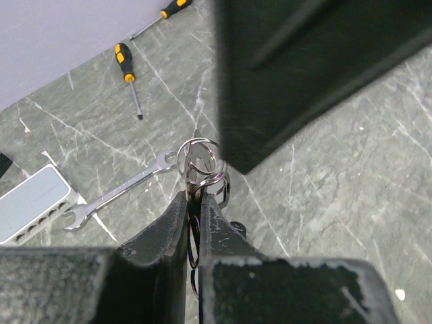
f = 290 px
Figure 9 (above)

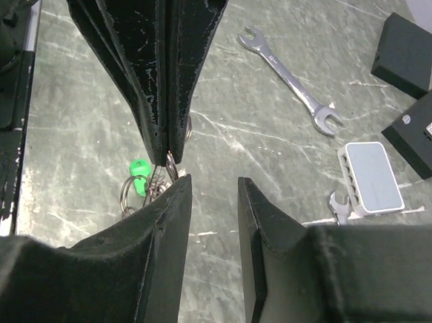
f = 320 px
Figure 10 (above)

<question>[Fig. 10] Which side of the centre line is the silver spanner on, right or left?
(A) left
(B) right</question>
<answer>(B) right</answer>
